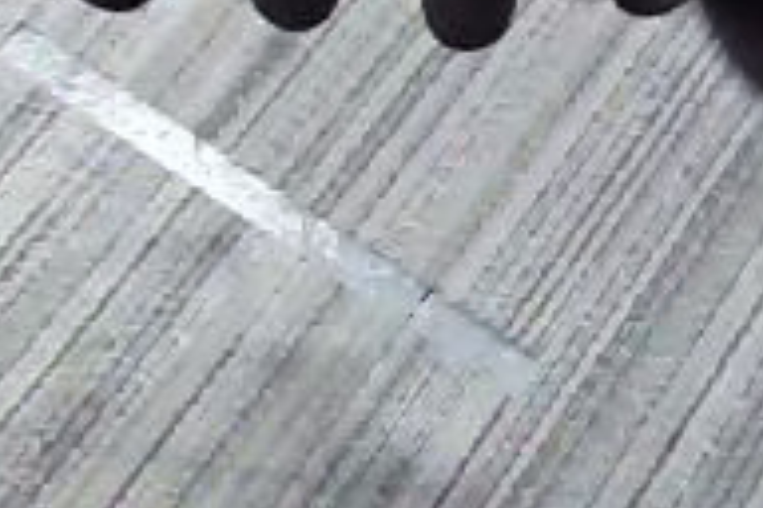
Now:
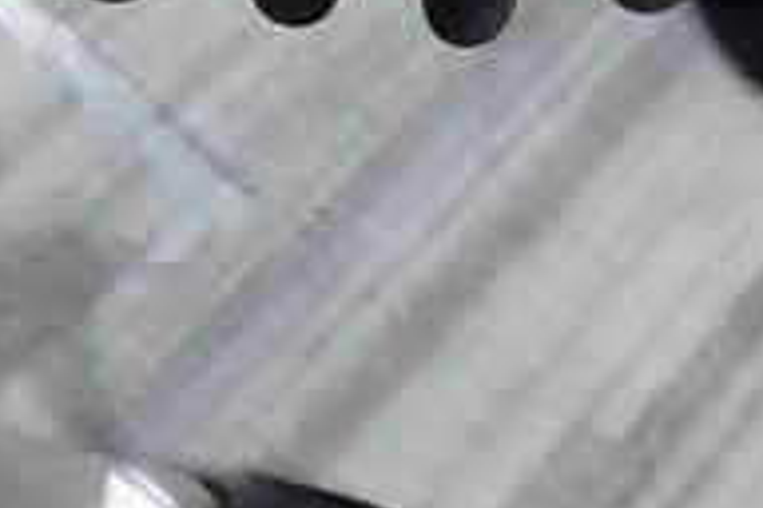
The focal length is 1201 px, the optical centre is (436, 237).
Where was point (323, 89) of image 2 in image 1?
[582, 234]
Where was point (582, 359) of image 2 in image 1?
out of view
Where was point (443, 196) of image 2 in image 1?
[733, 325]
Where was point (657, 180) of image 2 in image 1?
out of view
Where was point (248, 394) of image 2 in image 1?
out of view
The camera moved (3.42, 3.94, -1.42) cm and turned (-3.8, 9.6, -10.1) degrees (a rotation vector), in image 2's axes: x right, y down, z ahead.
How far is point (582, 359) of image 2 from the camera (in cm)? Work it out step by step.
Same point in image 1: out of view, so can't triangulate
Depth ~ 58.4 cm
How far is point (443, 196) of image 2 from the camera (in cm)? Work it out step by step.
Same point in image 1: (733, 325)
Lens distortion: small
With the camera's turn undone = (733, 325) rotated by (3.8, -9.6, 10.1) degrees = (514, 276)
Disparity in y = 276 - 196 = 80 px
Pixels from centre = 276 - 237 = 39 px
Depth = (focal length * move down - pixels from centre * move ahead) / disparity = (1201 * 3.94 - 39 * (-1.42)) / 80 = (4731.94 - (-55.38)) / 80 = 4787.32 / 80 = 59.8 cm
